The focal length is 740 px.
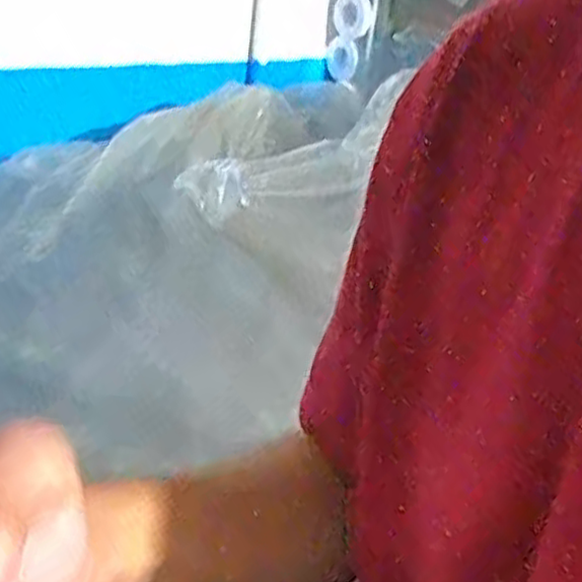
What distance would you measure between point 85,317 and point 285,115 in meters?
0.317

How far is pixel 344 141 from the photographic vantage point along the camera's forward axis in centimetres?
77.6

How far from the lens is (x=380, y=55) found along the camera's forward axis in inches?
40.57

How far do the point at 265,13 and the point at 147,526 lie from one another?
0.902 meters

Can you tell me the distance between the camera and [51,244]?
698 mm

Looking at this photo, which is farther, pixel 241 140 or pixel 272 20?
pixel 272 20

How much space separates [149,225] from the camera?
0.825 m

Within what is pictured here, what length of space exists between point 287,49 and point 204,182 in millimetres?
495

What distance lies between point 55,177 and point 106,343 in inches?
7.16

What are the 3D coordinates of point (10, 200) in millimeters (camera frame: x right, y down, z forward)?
(-270, -87, 714)

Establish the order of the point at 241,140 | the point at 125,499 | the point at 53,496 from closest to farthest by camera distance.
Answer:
the point at 53,496, the point at 125,499, the point at 241,140

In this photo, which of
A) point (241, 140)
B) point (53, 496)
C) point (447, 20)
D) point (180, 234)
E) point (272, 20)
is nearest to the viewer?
point (53, 496)

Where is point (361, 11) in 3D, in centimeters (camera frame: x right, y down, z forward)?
(9.7, -38.3, 102.4)

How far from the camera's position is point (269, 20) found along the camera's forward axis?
1.055 meters

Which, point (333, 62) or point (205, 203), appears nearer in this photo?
point (205, 203)

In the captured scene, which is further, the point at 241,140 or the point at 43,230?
the point at 241,140

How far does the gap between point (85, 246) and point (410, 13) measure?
57.3 cm

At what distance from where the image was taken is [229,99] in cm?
83.2

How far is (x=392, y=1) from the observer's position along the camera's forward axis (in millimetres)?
1012

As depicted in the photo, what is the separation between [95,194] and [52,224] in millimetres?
60

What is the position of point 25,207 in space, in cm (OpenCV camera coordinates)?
(-25.3, -8.0, 70.8)

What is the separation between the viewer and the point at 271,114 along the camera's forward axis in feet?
2.714

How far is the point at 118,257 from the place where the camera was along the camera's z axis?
791mm
